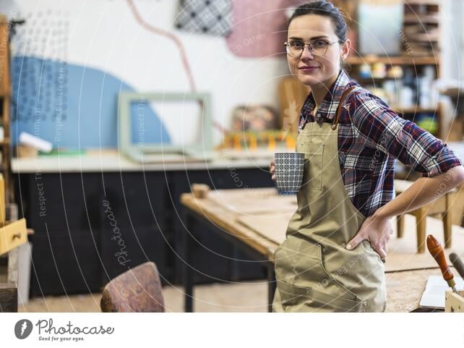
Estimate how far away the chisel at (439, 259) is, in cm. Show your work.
Opposite edges: (427, 236), (455, 289)
Physical size ≈ 11.6 cm
Apparent size = √((455 − 427)² + (289 − 236)²) = 60 px
Focal length ≈ 700 px
Depth = focal length × physical size ÷ apparent size = 700 × 11.6 ÷ 60 = 135.3 cm
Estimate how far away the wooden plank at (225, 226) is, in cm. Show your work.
Opposite edges: (182, 194), (273, 253)
Physical size ≈ 35.4 cm
Apparent size = √((273 − 182)² + (253 − 194)²) = 108 px
Depth = focal length × physical size ÷ apparent size = 700 × 35.4 ÷ 108 = 229.4 cm
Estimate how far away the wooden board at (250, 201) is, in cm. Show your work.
Opposite edges: (211, 201), (296, 198)
Physical size ≈ 32.1 cm
Apparent size = √((296 − 211)² + (201 − 198)²) = 85 px
Depth = focal length × physical size ÷ apparent size = 700 × 32.1 ÷ 85 = 264.4 cm
